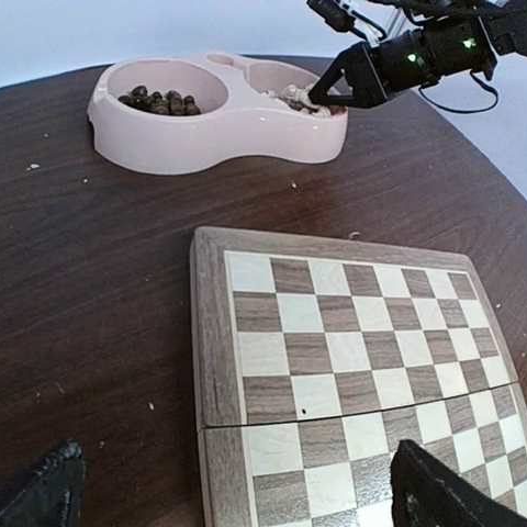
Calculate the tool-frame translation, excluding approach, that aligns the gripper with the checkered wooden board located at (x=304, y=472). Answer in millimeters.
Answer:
Right 38 mm; down 92 mm
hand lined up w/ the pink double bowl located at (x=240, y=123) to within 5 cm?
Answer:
No
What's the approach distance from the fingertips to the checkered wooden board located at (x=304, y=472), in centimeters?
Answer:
Roughly 6.2 cm
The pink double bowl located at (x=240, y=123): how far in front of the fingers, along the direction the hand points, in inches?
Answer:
Roughly 12.0 in
